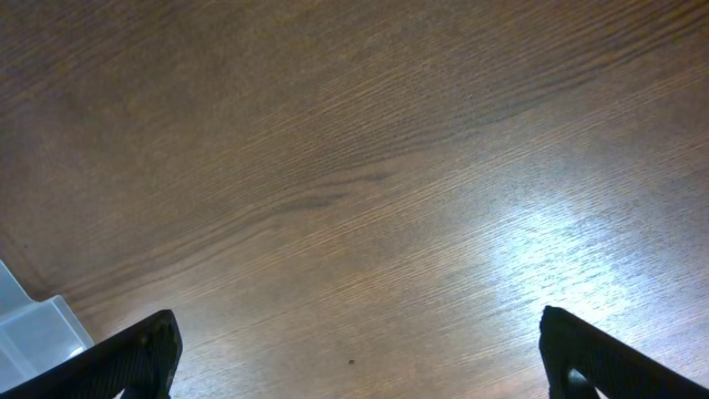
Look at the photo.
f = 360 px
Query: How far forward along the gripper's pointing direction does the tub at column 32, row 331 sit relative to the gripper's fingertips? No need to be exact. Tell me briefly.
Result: Looks like 174 millimeters.
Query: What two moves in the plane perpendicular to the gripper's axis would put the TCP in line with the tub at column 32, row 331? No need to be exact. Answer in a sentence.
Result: Shift 295 millimeters to the left and 178 millimeters down.
